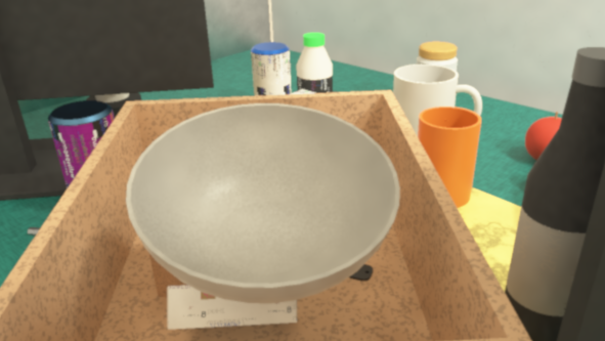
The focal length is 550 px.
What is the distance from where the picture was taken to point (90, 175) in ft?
1.517

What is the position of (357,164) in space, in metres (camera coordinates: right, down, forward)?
(0.044, -0.005, 0.439)

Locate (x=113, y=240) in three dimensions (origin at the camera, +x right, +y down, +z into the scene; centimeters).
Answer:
(-17.8, 6.5, 51.1)

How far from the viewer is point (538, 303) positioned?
40.7 cm

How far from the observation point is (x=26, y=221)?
0.626 meters

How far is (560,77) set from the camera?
88.2cm

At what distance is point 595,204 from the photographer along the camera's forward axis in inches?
9.08

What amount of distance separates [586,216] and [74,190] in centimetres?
38.0

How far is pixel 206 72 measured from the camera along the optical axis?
2.321 feet

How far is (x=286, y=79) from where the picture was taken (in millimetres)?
763

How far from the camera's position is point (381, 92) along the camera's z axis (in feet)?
2.036

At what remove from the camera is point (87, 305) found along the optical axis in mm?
438

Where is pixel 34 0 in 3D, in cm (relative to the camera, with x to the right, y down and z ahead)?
(-31.3, -19.8, 64.6)

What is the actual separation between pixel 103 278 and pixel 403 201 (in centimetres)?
28.5
